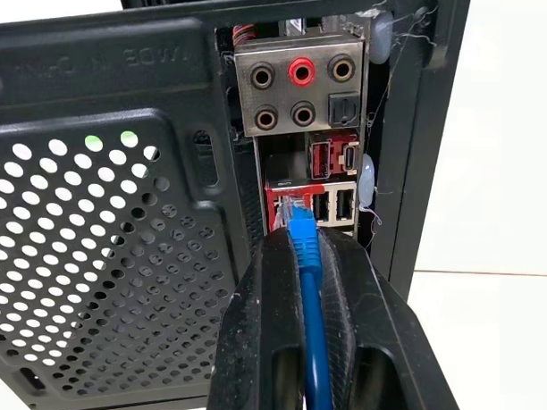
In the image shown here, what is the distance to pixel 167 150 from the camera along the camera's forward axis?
0.11m

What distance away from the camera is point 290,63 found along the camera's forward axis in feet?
0.34

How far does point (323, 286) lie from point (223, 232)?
2.33 inches

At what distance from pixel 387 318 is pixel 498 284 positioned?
0.764 feet

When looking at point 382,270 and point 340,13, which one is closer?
point 340,13

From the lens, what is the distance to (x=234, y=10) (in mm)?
92

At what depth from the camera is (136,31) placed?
0.09 metres

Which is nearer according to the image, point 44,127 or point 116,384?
point 44,127

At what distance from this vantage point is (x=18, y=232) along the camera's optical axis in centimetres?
11.9

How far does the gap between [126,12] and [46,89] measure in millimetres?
31

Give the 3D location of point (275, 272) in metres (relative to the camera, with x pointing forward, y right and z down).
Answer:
(0.071, 0.000, 0.014)

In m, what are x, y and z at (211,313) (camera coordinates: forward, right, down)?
(0.156, -0.028, 0.048)

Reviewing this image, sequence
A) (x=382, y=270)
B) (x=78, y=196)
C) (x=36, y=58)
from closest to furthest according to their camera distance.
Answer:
(x=36, y=58), (x=78, y=196), (x=382, y=270)

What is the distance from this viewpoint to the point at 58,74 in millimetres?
93

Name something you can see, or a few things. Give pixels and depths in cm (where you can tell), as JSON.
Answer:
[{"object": "cable", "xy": [312, 297]}, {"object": "port", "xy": [286, 200], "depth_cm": 11.8}]

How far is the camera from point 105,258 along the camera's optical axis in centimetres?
13.0

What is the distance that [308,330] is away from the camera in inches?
2.90

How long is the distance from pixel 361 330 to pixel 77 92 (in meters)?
0.10
